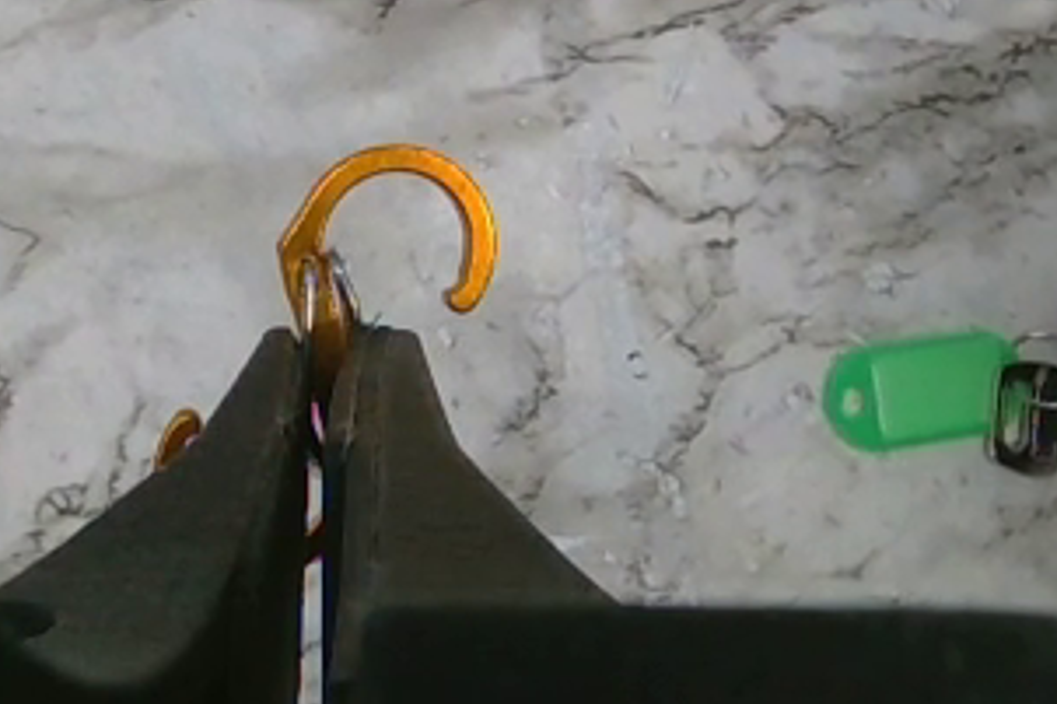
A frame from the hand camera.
### Laying a cloth over one half of the frame, left or right, which half leaves the green plastic tag at pixel (897, 397) covered?
Options: right | left
right

### If a curtain were drawn across the photo starting from the right edge, would the green plastic tag at pixel (897, 397) be hidden before the centre is?
Options: no | yes
yes

